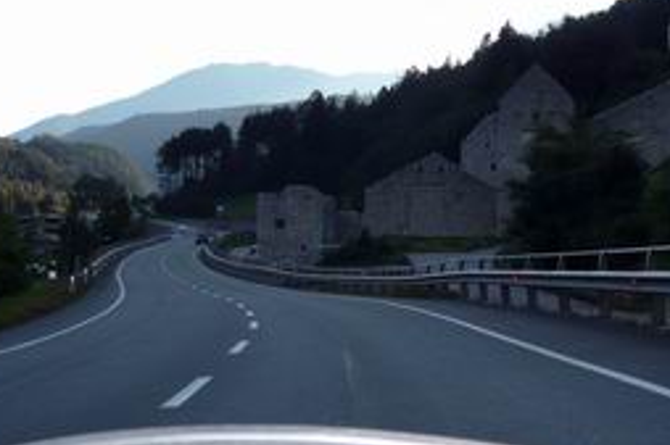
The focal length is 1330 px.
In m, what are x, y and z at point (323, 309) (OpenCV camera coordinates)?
(-0.29, 2.13, 32.62)

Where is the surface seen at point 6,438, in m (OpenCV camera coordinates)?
(-2.53, 1.67, 10.30)

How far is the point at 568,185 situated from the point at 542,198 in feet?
3.68

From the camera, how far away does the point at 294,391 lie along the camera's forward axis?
12.6 meters

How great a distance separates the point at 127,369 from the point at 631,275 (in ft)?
24.7

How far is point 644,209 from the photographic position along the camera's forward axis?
125 ft

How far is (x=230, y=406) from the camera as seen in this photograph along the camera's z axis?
1159 centimetres

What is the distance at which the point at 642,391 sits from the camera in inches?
452

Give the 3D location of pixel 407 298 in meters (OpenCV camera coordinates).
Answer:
(2.30, 2.43, 42.39)

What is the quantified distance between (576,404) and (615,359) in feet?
13.5

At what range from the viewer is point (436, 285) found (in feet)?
142

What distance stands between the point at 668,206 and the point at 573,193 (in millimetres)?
8264

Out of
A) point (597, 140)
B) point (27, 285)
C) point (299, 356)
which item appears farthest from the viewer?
point (27, 285)

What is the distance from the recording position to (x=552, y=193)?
44.8 meters

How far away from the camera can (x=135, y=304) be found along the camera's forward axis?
42.3 m

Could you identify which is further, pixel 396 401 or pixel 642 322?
pixel 642 322

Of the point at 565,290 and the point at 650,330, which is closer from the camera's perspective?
the point at 650,330

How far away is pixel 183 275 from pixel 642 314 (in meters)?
56.9

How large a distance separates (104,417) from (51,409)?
1.06 meters

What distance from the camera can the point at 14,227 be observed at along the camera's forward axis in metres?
56.9

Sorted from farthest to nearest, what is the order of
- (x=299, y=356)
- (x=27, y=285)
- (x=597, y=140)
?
(x=27, y=285)
(x=597, y=140)
(x=299, y=356)

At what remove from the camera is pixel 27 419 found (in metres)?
11.5

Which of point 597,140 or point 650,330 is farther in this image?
point 597,140
